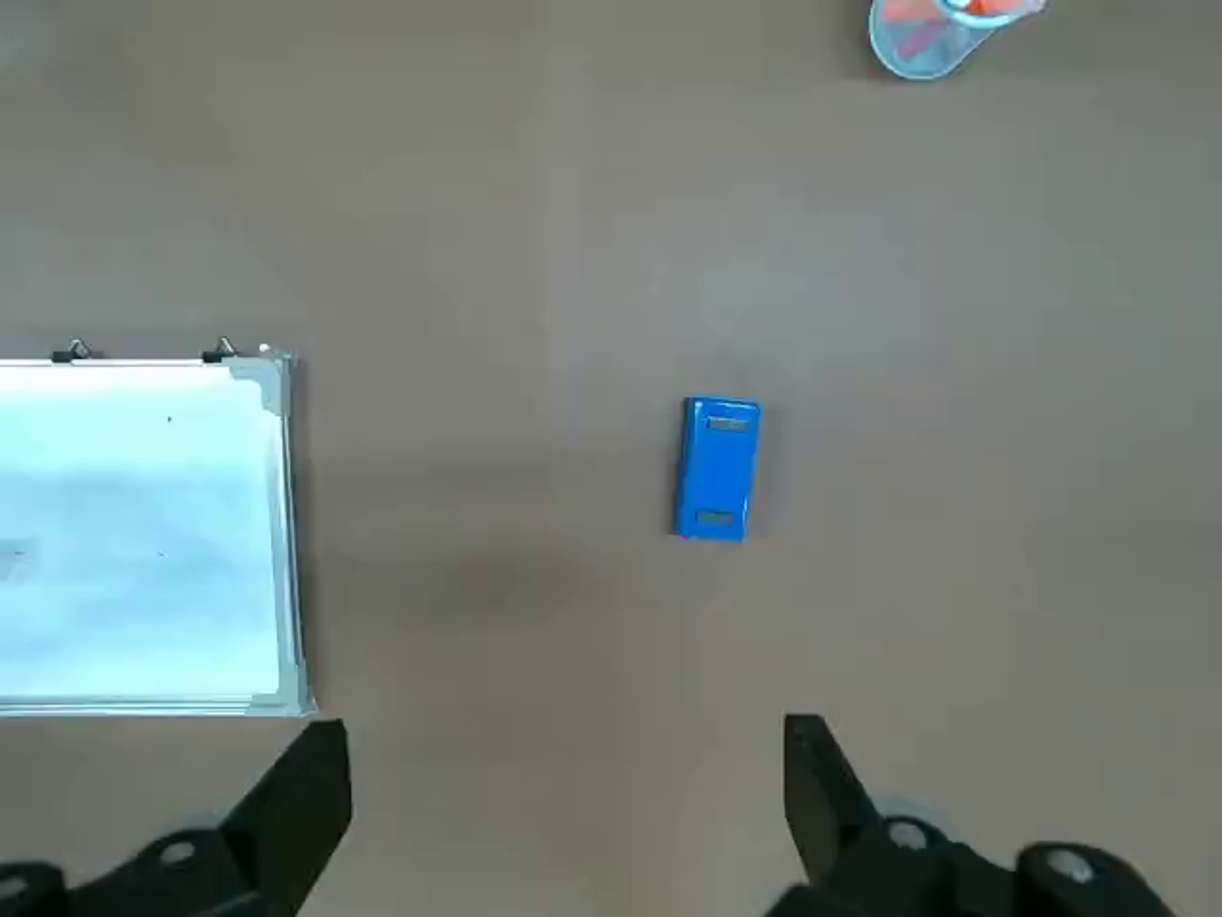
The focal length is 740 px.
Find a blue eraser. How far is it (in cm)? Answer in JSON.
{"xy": [718, 425], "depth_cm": 55.9}
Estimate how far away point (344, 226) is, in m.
0.576
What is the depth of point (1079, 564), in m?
0.607
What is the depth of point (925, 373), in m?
0.588
